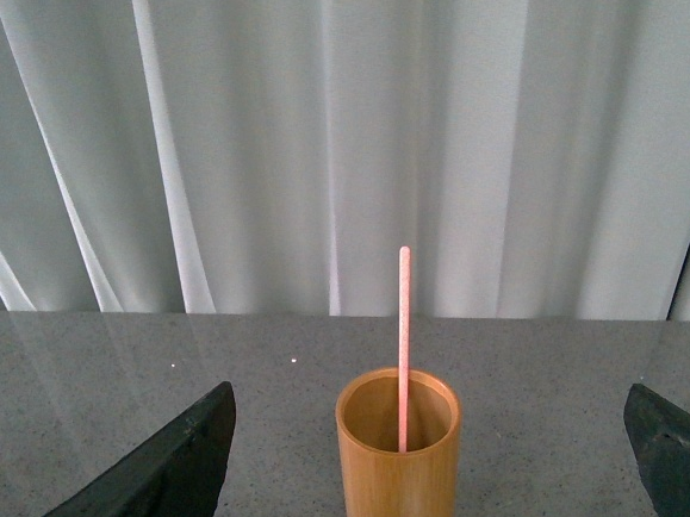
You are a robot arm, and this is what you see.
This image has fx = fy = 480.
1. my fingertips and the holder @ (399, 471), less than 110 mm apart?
No.
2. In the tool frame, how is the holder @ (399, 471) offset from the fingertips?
Right by 2 mm, down by 170 mm, forward by 118 mm.
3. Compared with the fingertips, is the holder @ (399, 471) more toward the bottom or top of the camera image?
Bottom.
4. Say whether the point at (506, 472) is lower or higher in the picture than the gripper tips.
Lower.
